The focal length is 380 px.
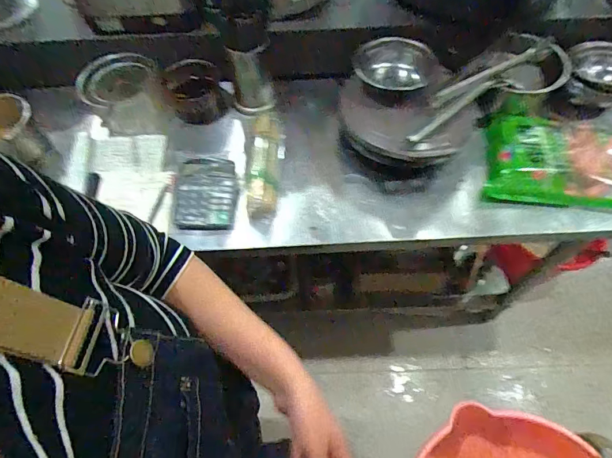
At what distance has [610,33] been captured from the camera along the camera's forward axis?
0.90m

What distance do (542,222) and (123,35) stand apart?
3.105 ft

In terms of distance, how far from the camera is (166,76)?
0.89m

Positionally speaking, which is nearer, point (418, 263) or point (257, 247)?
point (257, 247)

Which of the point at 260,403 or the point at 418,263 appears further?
the point at 418,263

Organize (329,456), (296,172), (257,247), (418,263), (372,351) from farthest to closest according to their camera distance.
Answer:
(372,351)
(418,263)
(296,172)
(257,247)
(329,456)

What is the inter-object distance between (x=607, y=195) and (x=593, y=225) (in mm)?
72

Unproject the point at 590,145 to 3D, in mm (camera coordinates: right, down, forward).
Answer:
(558, -164, 744)

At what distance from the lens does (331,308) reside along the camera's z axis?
1212 millimetres

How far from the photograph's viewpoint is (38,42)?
864mm

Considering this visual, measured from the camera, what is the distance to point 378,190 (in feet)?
2.54

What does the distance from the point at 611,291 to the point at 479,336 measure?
51.0 centimetres

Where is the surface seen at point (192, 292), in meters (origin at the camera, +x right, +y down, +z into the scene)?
(-0.124, 0.069, 0.414)

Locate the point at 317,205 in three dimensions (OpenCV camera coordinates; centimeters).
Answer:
(2.4, -4.8, 76.2)

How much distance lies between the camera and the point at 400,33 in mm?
844

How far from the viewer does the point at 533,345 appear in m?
1.29

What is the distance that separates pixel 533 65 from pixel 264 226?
2.121 ft

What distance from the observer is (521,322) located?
132.1cm

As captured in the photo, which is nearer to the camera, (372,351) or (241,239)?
(241,239)

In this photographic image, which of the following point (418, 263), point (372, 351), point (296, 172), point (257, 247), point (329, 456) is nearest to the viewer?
point (329, 456)

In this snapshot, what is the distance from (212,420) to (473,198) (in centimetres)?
61.3

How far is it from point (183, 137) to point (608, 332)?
4.868 ft

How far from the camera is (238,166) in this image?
2.676 feet
